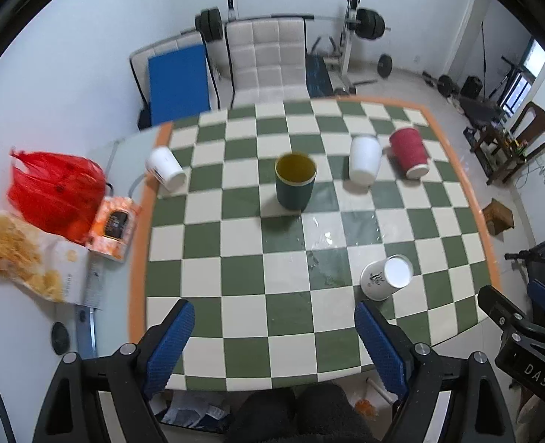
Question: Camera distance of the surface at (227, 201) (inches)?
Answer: 18.7 in

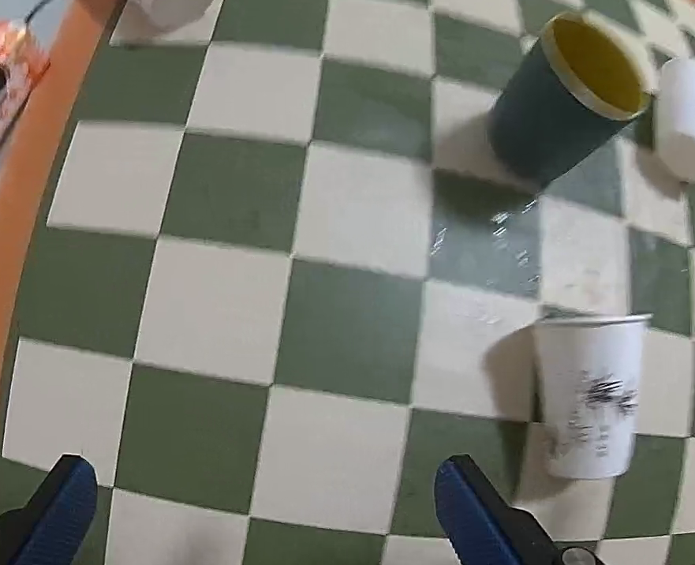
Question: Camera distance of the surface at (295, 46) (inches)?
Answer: 12.6 in

